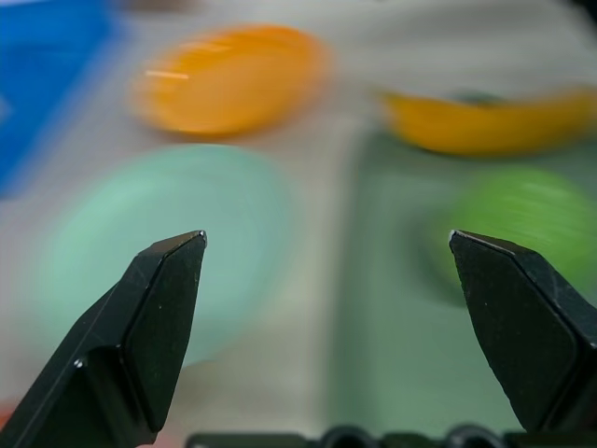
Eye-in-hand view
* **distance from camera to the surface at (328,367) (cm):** 20
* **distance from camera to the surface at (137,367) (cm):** 6
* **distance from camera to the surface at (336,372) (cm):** 20
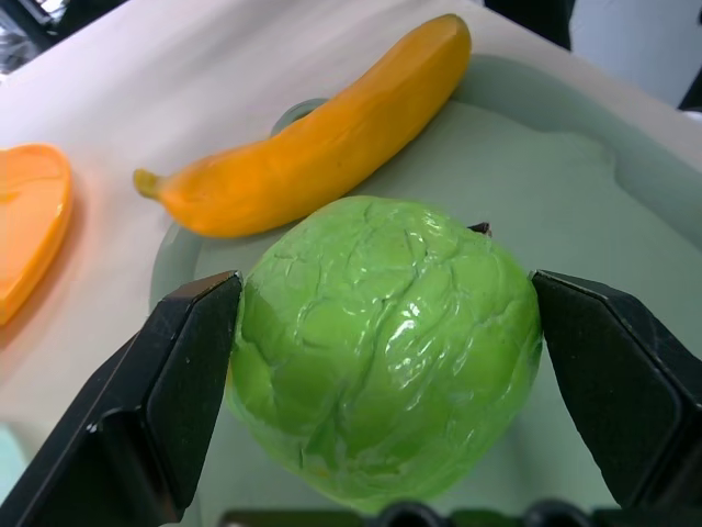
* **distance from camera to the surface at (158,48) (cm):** 37
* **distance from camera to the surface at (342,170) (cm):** 17
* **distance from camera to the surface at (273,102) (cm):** 25
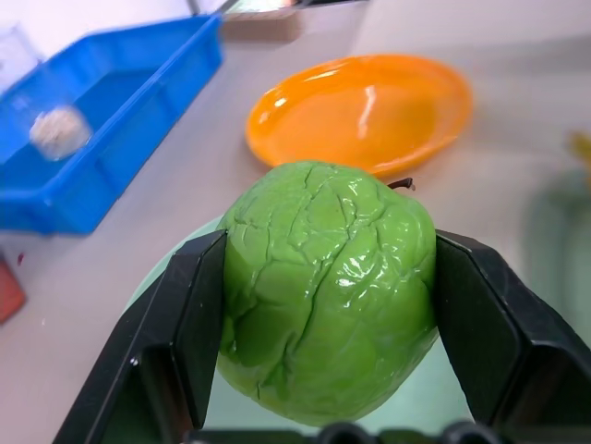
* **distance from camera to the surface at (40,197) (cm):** 28
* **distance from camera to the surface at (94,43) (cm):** 56
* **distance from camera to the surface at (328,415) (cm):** 8
